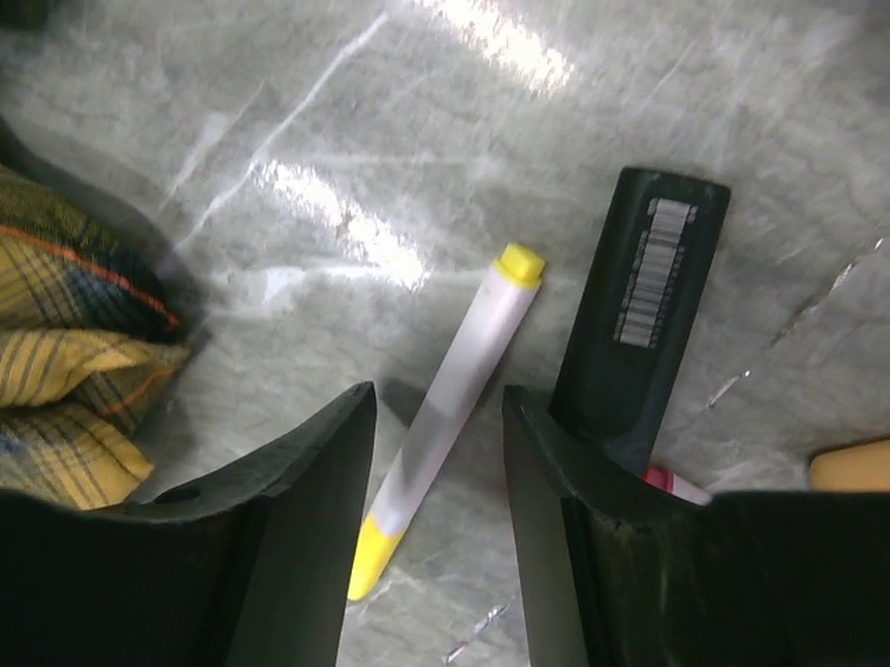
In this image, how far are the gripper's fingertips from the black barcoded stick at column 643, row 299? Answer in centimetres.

6.0 cm

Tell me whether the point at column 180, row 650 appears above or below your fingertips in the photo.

below

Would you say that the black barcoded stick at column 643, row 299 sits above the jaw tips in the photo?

yes

